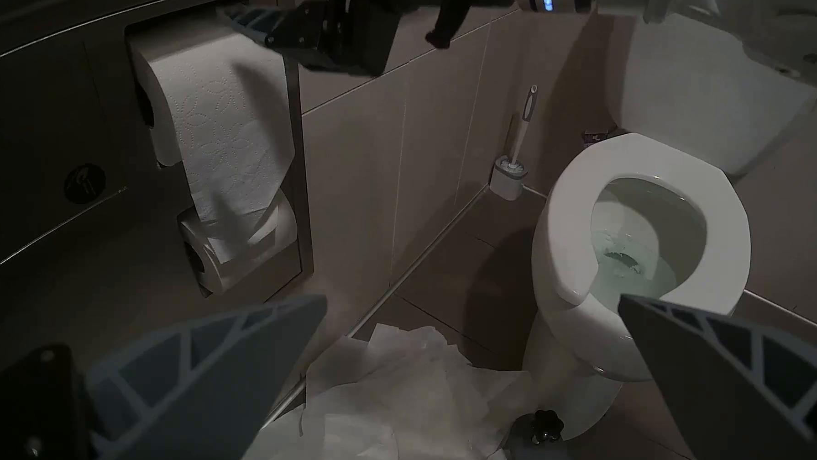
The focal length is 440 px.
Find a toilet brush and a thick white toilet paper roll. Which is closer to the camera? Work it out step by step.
Toilet brush: pixel (510, 171), depth ≈ 140.0 cm
Thick white toilet paper roll: pixel (218, 92), depth ≈ 36.4 cm
Depths: 36.4 < 140.0
Closer: thick white toilet paper roll
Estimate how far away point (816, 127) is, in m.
0.971
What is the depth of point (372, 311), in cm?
104.2
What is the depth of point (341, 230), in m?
0.769
